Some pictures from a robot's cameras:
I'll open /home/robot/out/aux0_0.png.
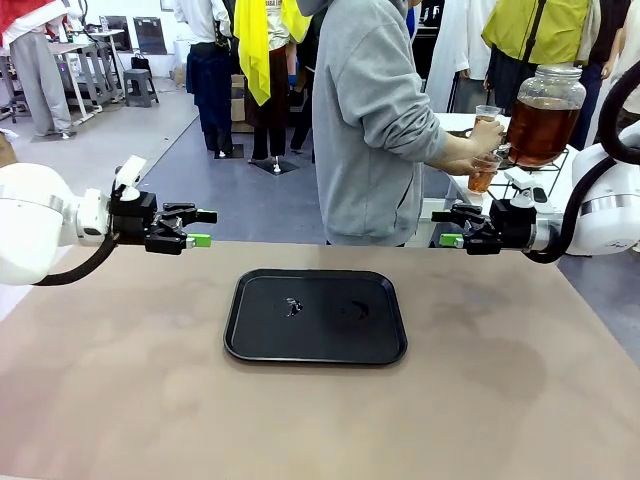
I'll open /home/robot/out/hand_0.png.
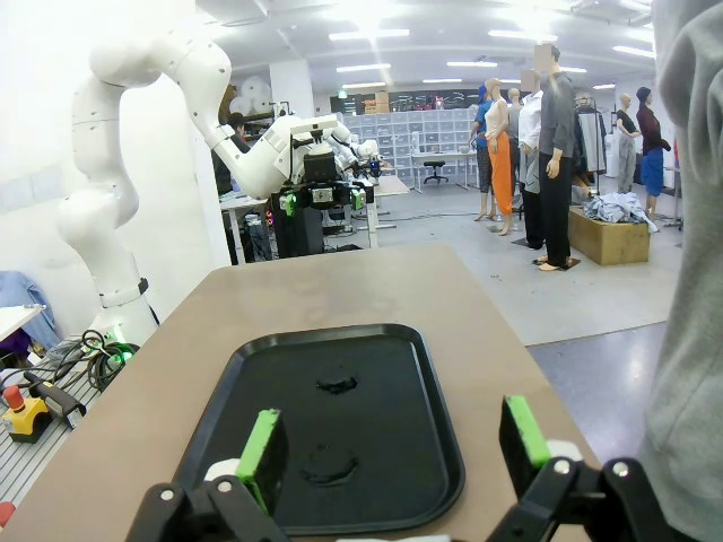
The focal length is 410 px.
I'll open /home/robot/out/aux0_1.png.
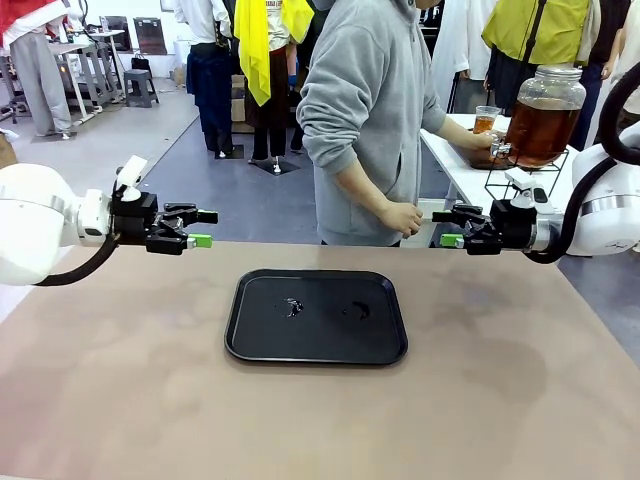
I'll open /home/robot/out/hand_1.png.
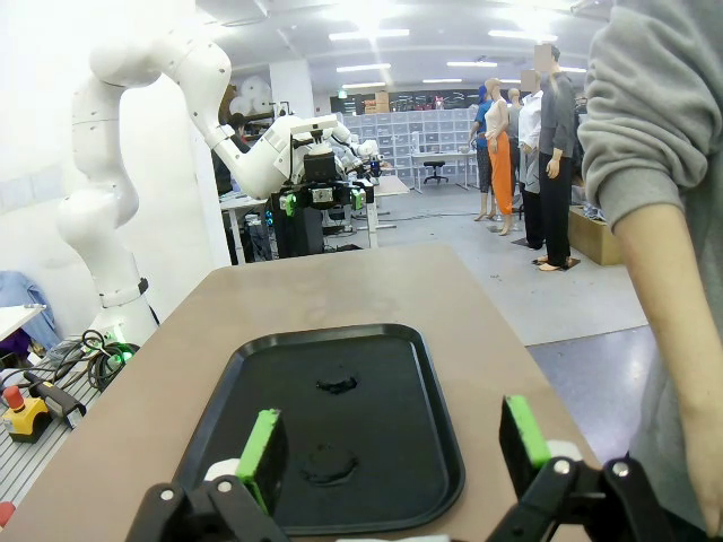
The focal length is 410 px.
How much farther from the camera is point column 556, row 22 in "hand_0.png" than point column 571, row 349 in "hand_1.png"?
1.73 m

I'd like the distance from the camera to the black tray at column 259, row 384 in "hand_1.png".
0.49 m

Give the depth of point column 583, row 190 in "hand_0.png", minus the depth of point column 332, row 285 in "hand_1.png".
3.04 m

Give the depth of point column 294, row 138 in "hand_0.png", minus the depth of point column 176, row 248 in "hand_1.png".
-1.17 m

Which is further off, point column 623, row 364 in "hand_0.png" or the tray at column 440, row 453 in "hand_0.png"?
point column 623, row 364 in "hand_0.png"

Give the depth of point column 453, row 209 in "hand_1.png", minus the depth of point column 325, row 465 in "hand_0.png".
4.88 m

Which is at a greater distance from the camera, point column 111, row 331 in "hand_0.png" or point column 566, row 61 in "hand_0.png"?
point column 566, row 61 in "hand_0.png"

